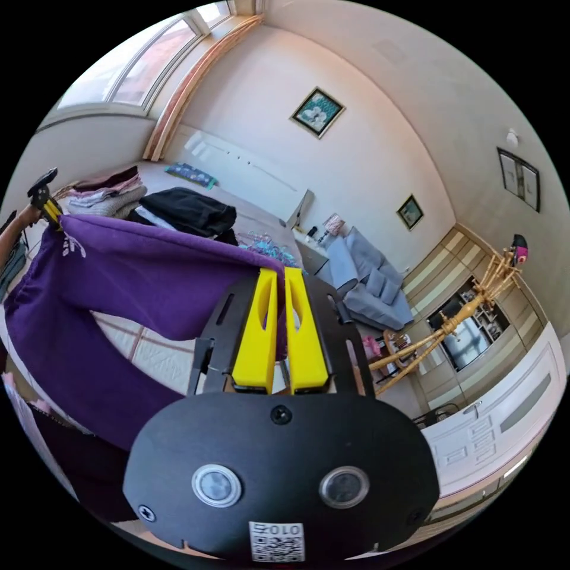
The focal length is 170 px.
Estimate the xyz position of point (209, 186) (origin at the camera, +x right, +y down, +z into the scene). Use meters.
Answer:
(-0.780, -1.078, 1.415)

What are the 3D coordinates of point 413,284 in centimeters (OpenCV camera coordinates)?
(257.5, -15.1, 280.8)

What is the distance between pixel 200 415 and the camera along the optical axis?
4.2 centimetres

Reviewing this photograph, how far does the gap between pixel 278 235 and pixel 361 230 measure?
1.476 meters

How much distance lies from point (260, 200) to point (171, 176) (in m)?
1.036

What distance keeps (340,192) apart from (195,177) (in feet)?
5.620

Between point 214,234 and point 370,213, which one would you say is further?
point 370,213

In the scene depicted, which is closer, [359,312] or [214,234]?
[214,234]

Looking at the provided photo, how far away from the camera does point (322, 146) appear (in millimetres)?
1469

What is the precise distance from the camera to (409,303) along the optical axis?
2782 mm

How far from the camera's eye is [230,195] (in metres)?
1.544

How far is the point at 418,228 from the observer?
2208mm

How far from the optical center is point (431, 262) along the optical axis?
8.273 feet

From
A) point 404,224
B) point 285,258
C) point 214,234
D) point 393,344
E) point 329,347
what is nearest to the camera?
point 329,347

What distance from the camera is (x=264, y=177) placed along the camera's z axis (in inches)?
64.74

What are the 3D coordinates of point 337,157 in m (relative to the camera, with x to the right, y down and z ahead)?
(0.613, -1.596, 1.557)

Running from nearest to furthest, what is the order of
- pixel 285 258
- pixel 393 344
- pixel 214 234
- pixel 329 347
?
pixel 329 347 → pixel 214 234 → pixel 285 258 → pixel 393 344

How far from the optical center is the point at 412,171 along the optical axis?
5.213 feet

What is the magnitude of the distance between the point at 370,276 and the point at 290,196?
1601 millimetres

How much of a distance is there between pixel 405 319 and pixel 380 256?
1199 millimetres

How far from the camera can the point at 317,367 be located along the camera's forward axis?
6.5cm

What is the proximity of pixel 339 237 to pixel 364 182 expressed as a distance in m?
0.830

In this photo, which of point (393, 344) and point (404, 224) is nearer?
point (393, 344)
